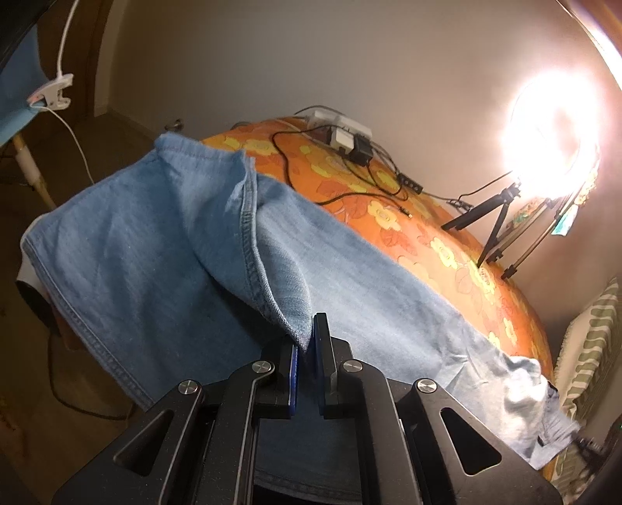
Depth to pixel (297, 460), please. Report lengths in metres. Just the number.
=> 0.114
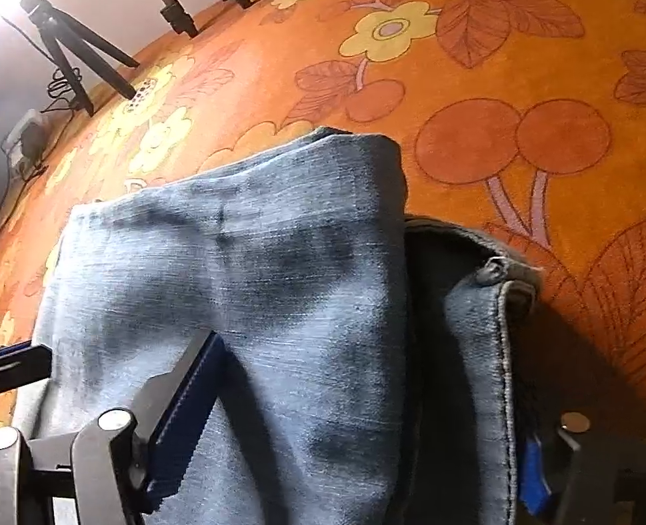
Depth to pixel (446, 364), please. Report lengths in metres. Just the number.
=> 0.081
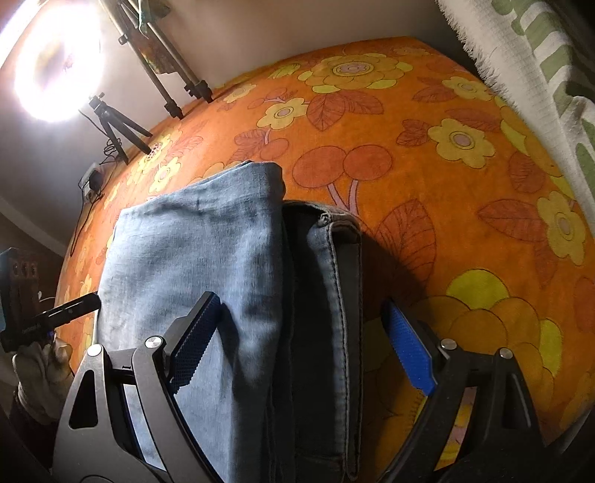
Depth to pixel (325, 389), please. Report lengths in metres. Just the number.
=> 0.085
